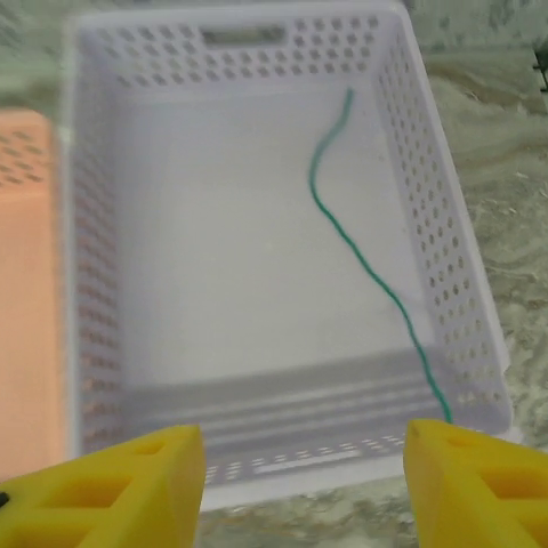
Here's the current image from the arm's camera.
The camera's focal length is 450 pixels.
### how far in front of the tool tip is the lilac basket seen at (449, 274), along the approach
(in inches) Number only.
8.5

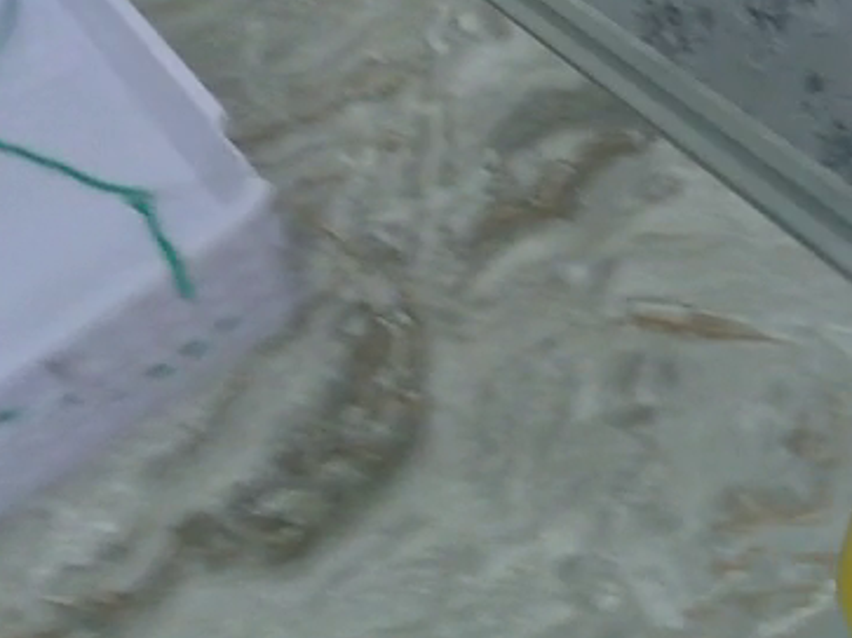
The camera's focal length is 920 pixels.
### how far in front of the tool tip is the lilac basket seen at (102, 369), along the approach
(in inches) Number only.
7.0

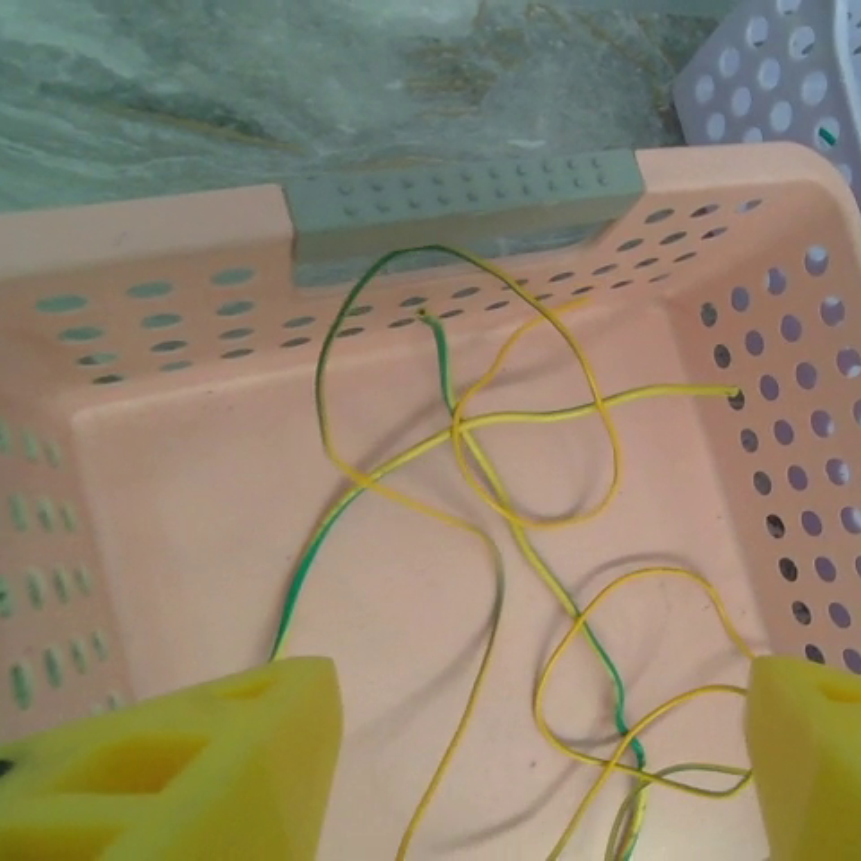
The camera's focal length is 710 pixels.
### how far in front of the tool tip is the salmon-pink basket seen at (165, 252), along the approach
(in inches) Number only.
2.1

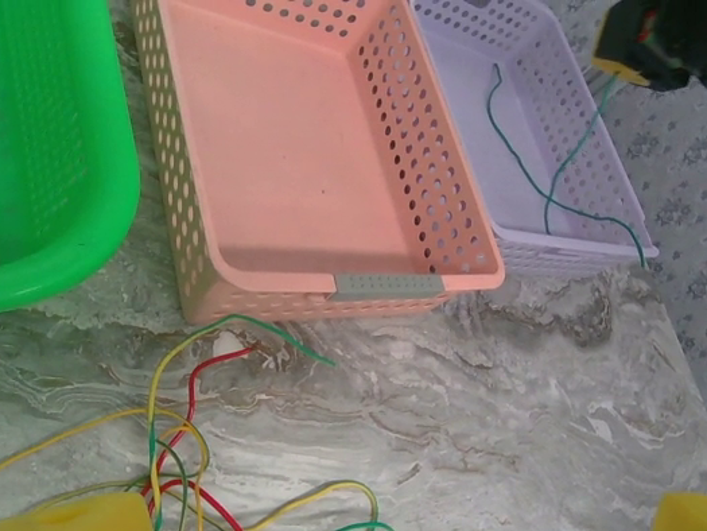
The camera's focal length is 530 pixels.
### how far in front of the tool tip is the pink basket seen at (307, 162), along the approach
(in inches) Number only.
14.2

